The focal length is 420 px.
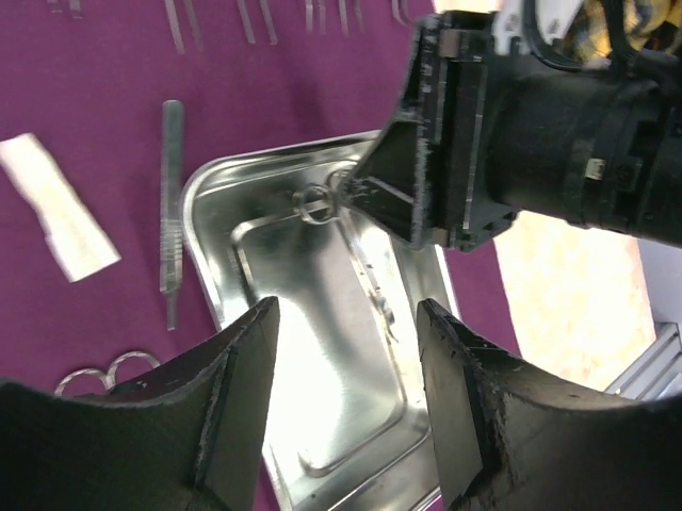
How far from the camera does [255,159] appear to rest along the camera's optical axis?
0.724ft

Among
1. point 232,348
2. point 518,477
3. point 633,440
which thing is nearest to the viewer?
point 633,440

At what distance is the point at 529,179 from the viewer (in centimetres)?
16.1

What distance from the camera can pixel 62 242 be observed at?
203 millimetres

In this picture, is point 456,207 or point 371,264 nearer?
point 456,207

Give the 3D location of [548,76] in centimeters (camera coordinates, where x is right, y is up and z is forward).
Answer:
(8.0, 7.1, 16.3)

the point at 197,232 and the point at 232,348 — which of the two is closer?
the point at 232,348

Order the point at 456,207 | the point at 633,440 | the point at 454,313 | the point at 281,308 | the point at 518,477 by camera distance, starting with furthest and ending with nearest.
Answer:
the point at 454,313
the point at 281,308
the point at 456,207
the point at 518,477
the point at 633,440

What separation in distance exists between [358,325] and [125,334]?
0.490 ft

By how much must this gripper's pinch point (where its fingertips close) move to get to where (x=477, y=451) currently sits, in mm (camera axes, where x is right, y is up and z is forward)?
(24, -18, -71)

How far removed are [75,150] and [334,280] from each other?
0.551ft

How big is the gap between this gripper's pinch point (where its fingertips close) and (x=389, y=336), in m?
0.172

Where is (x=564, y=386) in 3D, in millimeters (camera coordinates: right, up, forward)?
(38, -23, 72)

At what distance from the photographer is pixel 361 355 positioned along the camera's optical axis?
29.9cm

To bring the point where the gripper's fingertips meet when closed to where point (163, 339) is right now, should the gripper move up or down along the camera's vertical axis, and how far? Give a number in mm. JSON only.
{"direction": "down", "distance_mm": 26}

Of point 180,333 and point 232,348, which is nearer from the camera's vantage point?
point 232,348

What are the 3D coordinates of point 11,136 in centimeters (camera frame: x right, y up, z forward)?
(-15.9, 5.7, 19.5)

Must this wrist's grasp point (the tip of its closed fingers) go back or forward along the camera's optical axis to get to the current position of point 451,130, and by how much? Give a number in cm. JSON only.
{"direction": "forward", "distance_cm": 2.7}

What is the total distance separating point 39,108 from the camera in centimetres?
20.2

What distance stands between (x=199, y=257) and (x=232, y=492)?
0.429ft

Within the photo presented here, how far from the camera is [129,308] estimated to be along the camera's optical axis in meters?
0.219

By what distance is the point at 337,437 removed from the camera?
283 mm

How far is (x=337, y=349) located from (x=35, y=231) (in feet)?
0.609

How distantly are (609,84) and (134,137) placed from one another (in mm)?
222

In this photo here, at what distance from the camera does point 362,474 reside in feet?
0.954

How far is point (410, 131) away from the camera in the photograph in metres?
0.198

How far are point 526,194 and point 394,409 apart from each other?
0.672ft
